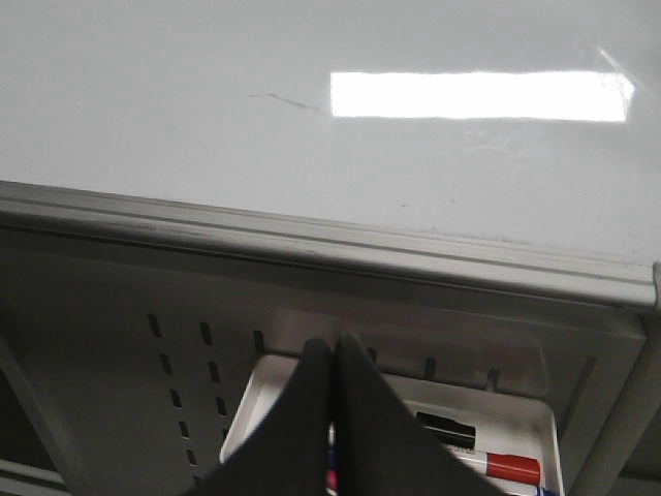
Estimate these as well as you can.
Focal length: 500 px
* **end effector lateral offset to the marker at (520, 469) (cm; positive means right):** +11.5
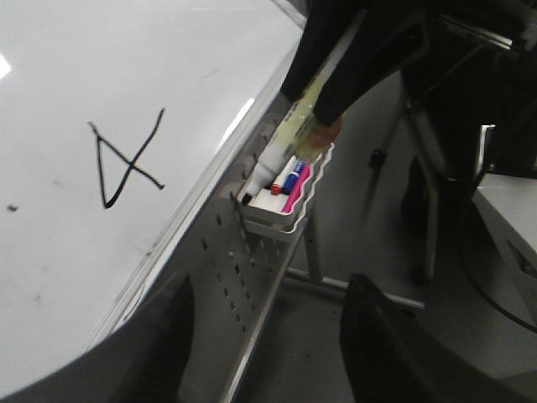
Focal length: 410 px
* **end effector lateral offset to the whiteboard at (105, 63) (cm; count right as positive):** -15.3
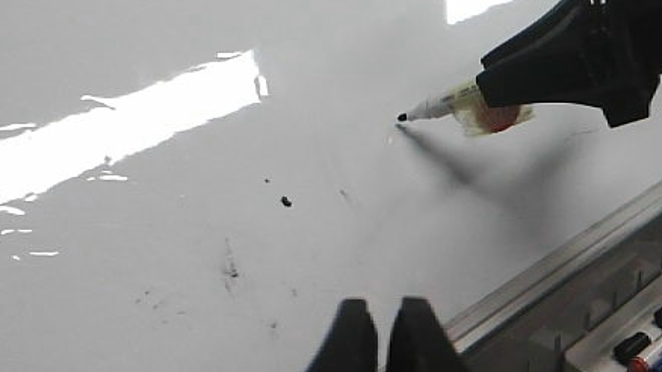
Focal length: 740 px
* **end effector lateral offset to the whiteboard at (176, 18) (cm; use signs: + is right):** -11.8
